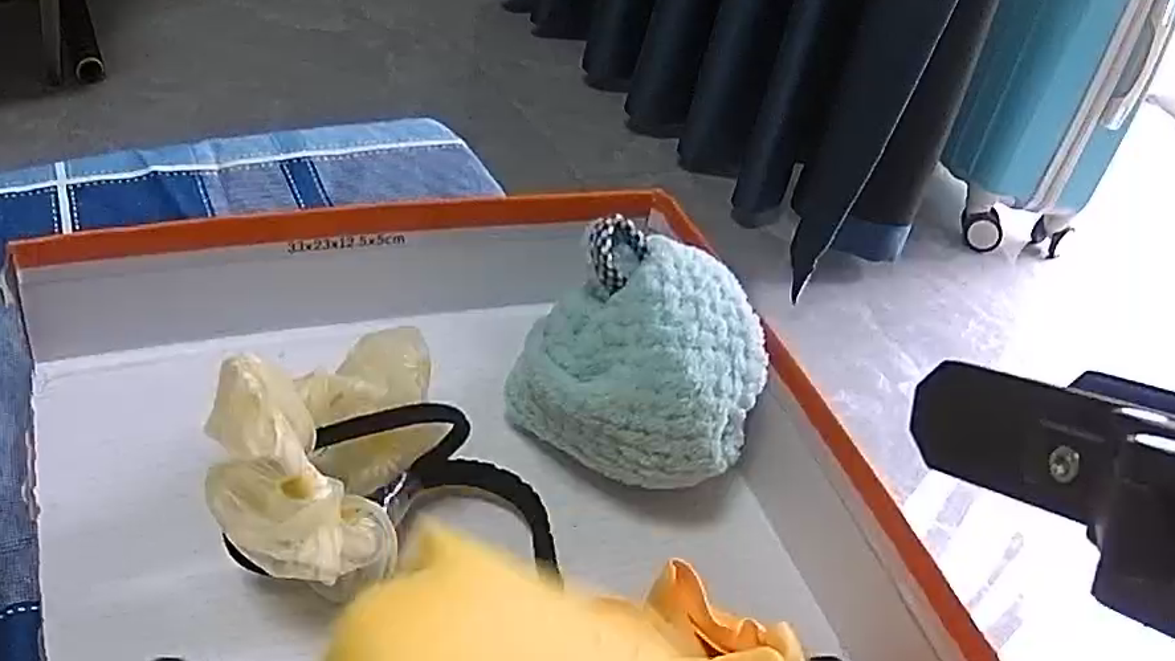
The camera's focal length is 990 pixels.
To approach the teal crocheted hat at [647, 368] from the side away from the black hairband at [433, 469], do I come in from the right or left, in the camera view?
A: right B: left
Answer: A: right
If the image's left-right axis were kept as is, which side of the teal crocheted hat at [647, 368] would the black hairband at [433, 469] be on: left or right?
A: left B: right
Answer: A: left
